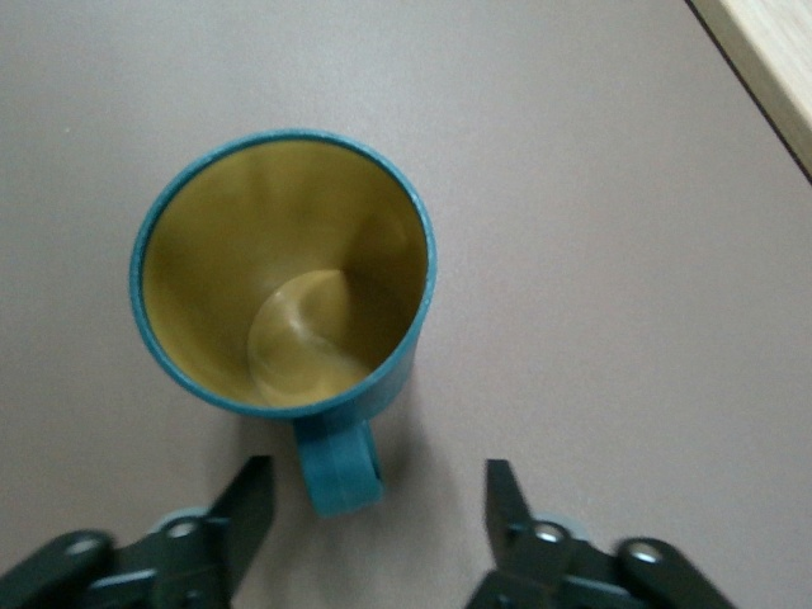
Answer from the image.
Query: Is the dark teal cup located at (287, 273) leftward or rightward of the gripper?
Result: left
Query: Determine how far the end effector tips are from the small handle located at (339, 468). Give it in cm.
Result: 4.7 centimeters
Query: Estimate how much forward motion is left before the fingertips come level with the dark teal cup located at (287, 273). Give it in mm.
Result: 56 millimeters
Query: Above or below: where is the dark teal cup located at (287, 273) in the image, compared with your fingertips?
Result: above
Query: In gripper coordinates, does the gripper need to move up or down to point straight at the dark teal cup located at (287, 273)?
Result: up
